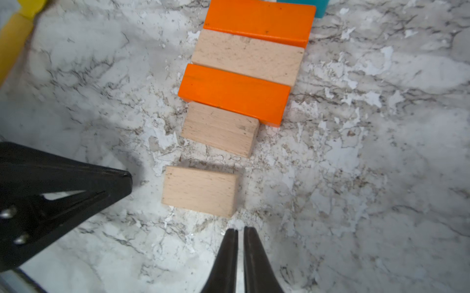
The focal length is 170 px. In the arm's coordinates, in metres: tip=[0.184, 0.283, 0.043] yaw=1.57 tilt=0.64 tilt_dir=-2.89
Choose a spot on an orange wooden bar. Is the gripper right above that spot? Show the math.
Orange wooden bar: pixel (252, 97)
Spot straight below the gripper: (244, 222)
Error right in the image ≈ 0.008 m
Error up in the image ≈ 0.089 m
Image right, in the arm's axes = (cos(yaw), sin(yaw)) = (cos(1.57), sin(1.57)) = (0.001, 1.000)
Image up, in the arm's axes = (-sin(yaw), cos(yaw)) = (-1.000, 0.001)
Move = error right × image right + error up × image up = 0.008 × (0.001, 1.000) + 0.089 × (-1.000, 0.001) = (-0.089, 0.008) m
Goal = tip + move = (0.184, 0.283) + (-0.089, 0.008) = (0.095, 0.291) m
Length of the move = √((-0.089)² + 0.008²) = 0.089 m
Lined up (within 0.02 m)? 0.089 ≥ 0.02, so no
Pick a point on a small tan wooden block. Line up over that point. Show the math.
Small tan wooden block: pixel (266, 60)
Spot straight below the gripper: (244, 222)
Error right in the image ≈ 0.020 m
Error up in the image ≈ 0.116 m
Image right, in the arm's axes = (cos(yaw), sin(yaw)) = (cos(1.57), sin(1.57)) = (0.001, 1.000)
Image up, in the arm's axes = (-sin(yaw), cos(yaw)) = (-1.000, 0.001)
Move = error right × image right + error up × image up = 0.020 × (0.001, 1.000) + 0.116 × (-1.000, 0.001) = (-0.116, 0.020) m
Goal = tip + move = (0.184, 0.283) + (-0.116, 0.020) = (0.068, 0.303) m
Length of the move = √((-0.116)² + 0.020²) = 0.118 m
Lined up to begin with (within 0.02 m)? 0.118 ≥ 0.02, so no
